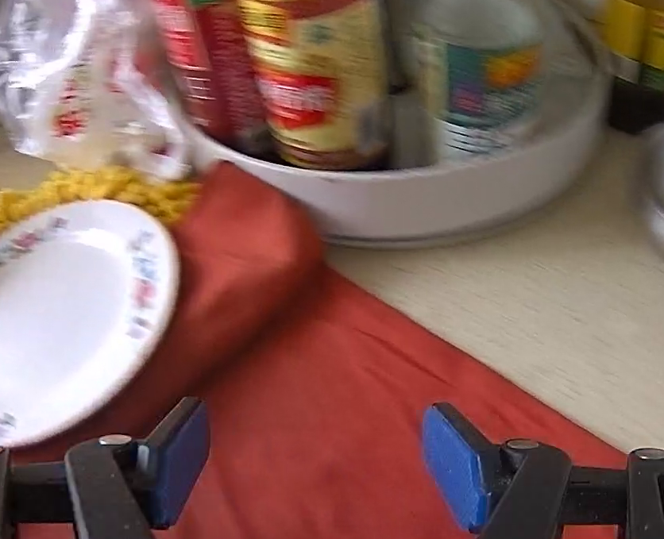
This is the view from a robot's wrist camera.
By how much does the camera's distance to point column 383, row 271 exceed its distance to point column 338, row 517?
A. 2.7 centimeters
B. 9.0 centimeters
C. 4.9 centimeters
B. 9.0 centimeters

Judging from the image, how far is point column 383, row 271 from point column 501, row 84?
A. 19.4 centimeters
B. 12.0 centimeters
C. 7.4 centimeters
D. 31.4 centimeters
B. 12.0 centimeters

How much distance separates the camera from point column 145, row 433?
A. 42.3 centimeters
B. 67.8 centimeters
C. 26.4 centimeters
C. 26.4 centimeters

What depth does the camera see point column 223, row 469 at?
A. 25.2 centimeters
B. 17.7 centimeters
A. 25.2 centimeters

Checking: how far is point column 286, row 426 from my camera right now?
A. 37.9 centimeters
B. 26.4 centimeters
B. 26.4 centimeters

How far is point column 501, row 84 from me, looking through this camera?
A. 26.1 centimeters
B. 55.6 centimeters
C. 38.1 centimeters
A. 26.1 centimeters

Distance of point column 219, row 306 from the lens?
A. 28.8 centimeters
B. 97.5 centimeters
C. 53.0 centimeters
A. 28.8 centimeters

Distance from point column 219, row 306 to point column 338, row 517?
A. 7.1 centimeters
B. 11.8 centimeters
B. 11.8 centimeters

